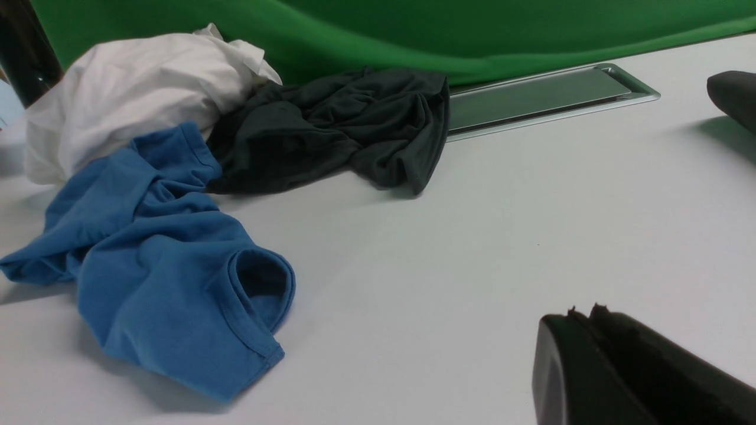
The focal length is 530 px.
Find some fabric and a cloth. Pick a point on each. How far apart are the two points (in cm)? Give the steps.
Fabric: at (145, 84), depth ≈ 49.9 cm
Cloth: at (363, 118), depth ≈ 52.6 cm
Offset across the image ≈ 20.4 cm
Depth offset = 52.6 - 49.9 = 2.7 cm
Total distance = √(offset across the image² + depth offset²) = √(20.4² + 2.7²) = 20.6 cm
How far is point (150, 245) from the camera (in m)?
0.405
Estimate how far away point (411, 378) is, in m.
0.315
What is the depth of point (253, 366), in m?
0.326
